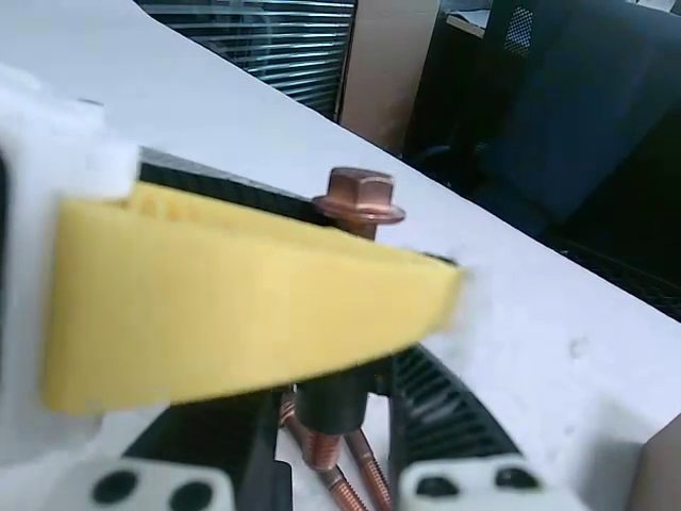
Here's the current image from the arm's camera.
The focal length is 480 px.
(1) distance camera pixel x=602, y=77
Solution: The depth of pixel x=602, y=77 is 348 mm.
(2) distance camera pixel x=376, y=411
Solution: The depth of pixel x=376, y=411 is 238 mm.
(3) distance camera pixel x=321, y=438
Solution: The depth of pixel x=321, y=438 is 126 mm.
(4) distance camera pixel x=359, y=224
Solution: The depth of pixel x=359, y=224 is 103 mm.
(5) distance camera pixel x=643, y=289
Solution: The depth of pixel x=643, y=289 is 477 mm.
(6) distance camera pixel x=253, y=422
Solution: The depth of pixel x=253, y=422 is 92 mm.
